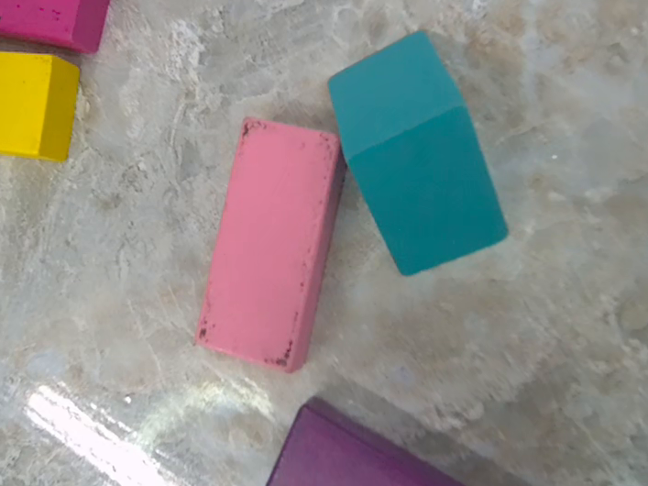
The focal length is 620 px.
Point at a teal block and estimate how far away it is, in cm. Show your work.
Pixel: (411, 145)
Edges: (376, 53), (453, 258)
Span in the image = sqrt((453 - 376)^2 + (258 - 53)^2) = 219 px
Real span ≈ 5.6 cm
Distance from the camera = focal length * real span / span in the image = 620 * 5.6 / 219 = 15.9 cm
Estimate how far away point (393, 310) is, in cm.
16.9
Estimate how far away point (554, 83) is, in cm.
16.4
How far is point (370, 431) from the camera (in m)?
0.162
